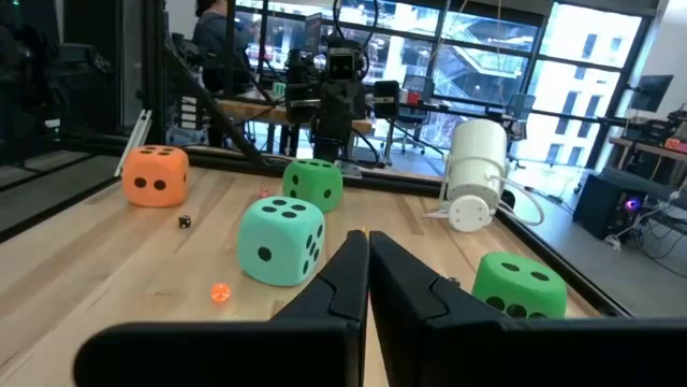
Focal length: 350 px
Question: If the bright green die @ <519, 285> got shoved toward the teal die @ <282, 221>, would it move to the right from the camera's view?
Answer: no

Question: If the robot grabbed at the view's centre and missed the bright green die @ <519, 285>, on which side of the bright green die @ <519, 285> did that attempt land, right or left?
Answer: left

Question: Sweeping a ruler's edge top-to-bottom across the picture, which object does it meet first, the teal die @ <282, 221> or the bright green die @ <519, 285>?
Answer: the teal die

